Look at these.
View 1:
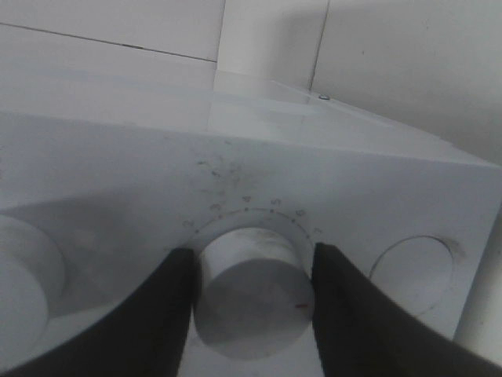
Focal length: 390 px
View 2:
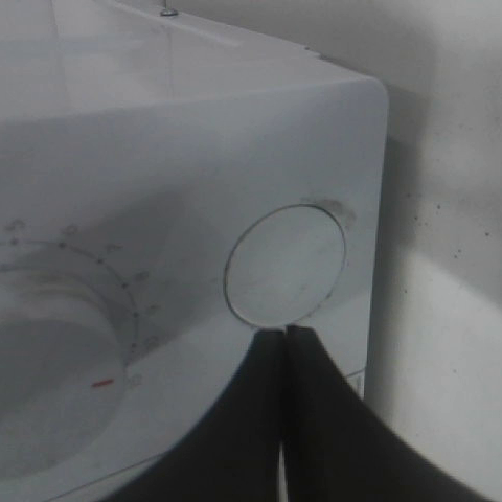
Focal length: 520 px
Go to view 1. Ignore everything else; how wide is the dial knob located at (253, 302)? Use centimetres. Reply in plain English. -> Around 3.3 cm across.
